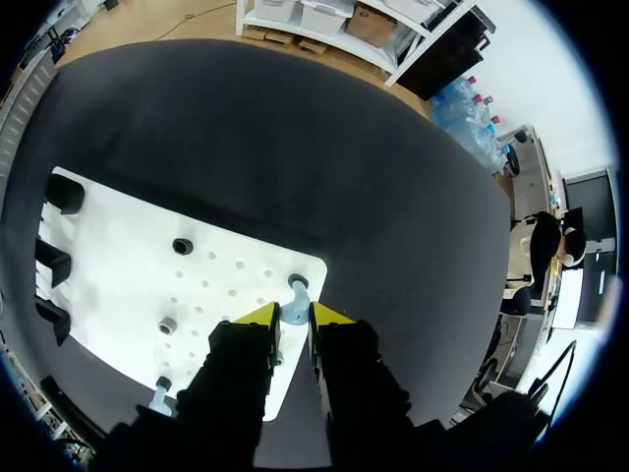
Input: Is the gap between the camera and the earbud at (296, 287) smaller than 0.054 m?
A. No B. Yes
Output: A
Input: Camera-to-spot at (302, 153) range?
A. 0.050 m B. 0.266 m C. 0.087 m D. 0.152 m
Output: D
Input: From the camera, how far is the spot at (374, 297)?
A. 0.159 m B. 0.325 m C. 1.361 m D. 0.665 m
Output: A
